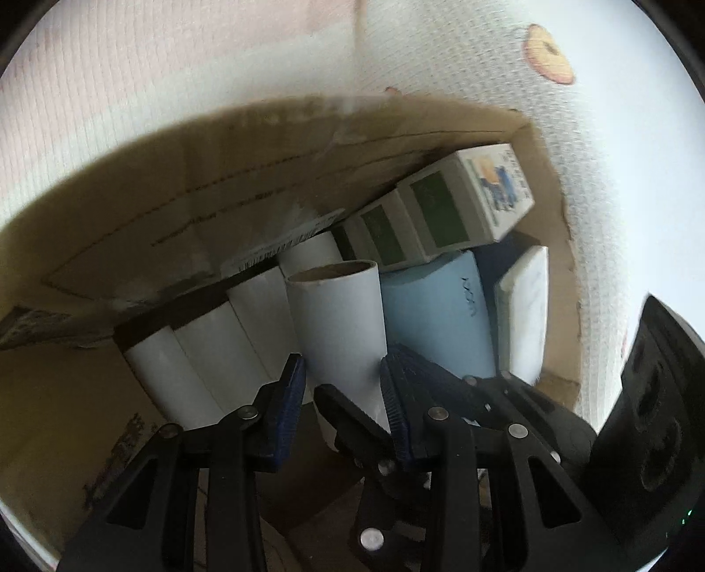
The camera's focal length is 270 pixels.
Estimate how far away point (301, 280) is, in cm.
12.8
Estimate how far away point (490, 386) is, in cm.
12.0
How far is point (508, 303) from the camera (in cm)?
13.9
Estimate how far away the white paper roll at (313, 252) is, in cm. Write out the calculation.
Physical span ~ 4.1 cm
Endpoints: (279, 264), (336, 245)
Apparent span = sqrt((336 - 279)**2 + (264 - 245)**2) = 60 px
Distance from the camera = focal length * physical span / apparent span = 270 * 4.1 / 60 = 18.4 cm
